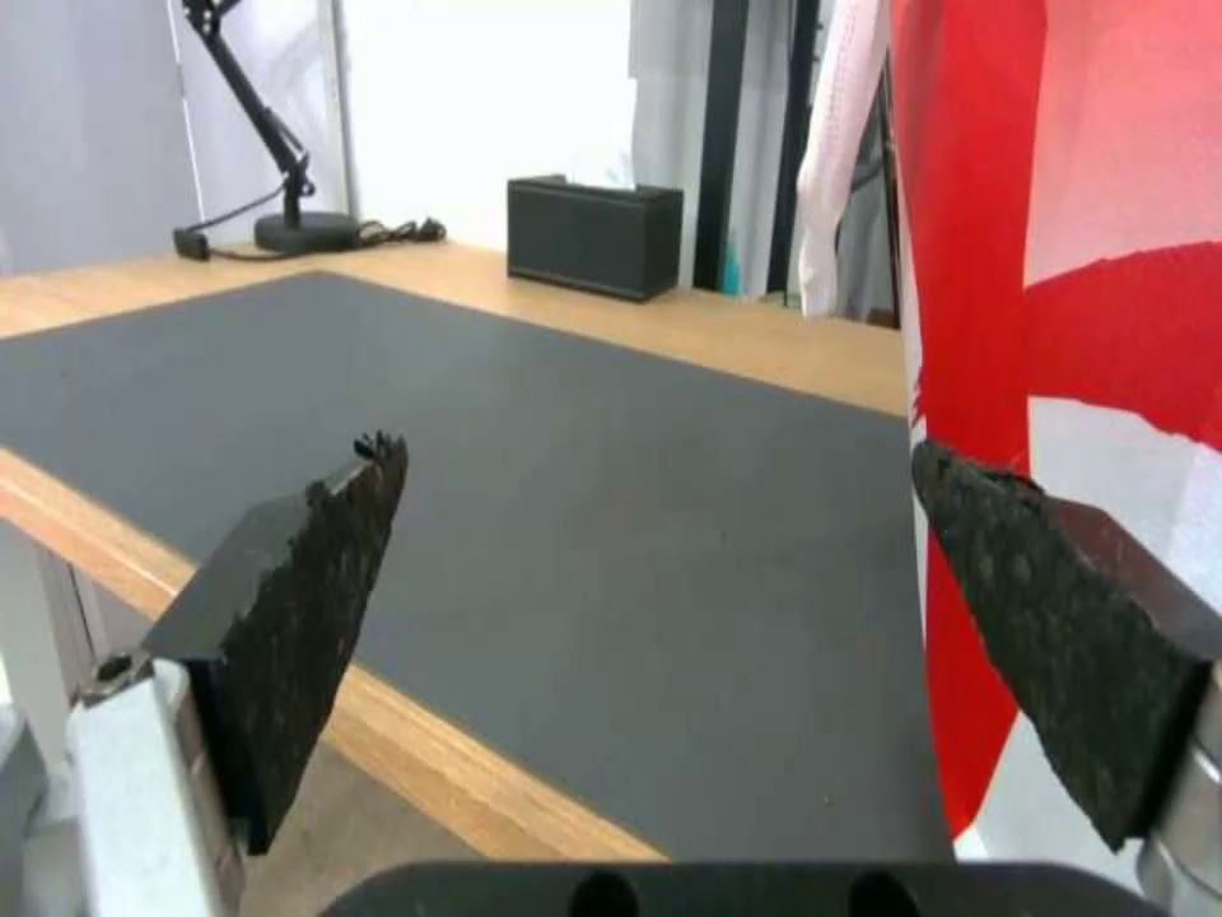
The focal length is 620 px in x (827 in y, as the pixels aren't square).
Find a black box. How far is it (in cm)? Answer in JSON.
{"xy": [600, 240], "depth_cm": 75.6}
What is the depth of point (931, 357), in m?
0.178
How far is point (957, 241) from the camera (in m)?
0.173
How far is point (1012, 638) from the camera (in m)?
0.100
